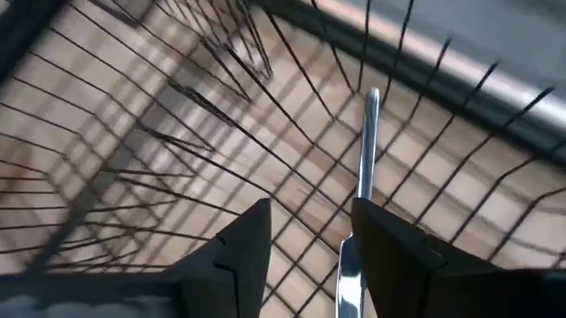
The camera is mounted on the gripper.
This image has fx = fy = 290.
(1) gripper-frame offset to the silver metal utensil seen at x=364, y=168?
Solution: Right: 46 mm, down: 27 mm and forward: 108 mm.
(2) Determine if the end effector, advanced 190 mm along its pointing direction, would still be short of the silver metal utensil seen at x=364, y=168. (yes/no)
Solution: No.
